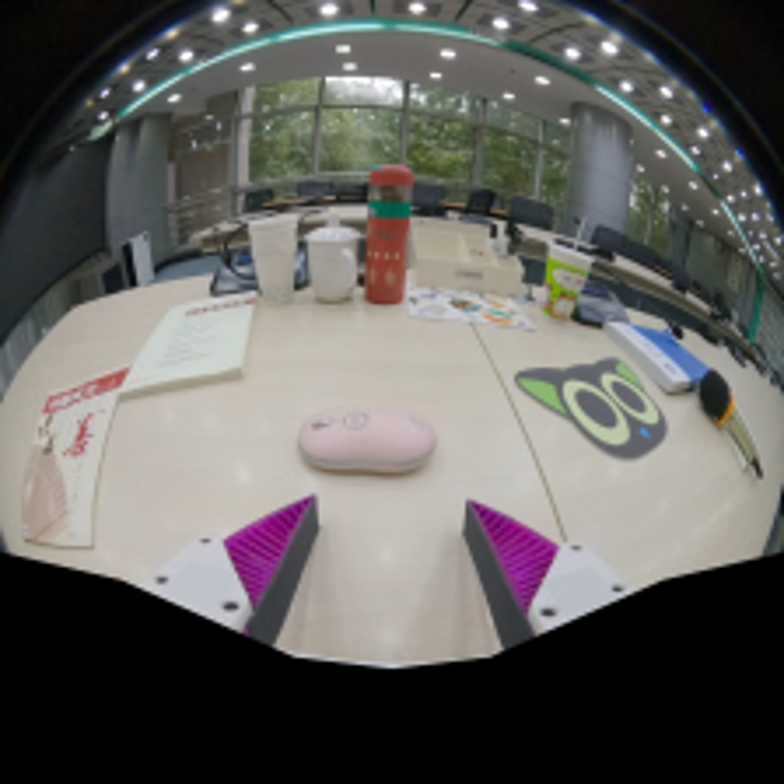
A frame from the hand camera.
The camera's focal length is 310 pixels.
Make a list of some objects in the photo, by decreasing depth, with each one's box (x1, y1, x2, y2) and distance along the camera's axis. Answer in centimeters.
- beige storage box: [410, 217, 522, 298], 56.5 cm
- sticker sheet: [406, 287, 536, 329], 49.2 cm
- clear plastic cup: [542, 242, 592, 322], 41.5 cm
- white ceramic mug: [304, 214, 360, 301], 40.7 cm
- clear plastic cup: [248, 214, 298, 304], 39.1 cm
- red thermos bottle: [364, 164, 413, 304], 36.4 cm
- white paper notepad: [119, 294, 259, 396], 34.6 cm
- cat-shaped mouse pad: [514, 357, 668, 458], 30.8 cm

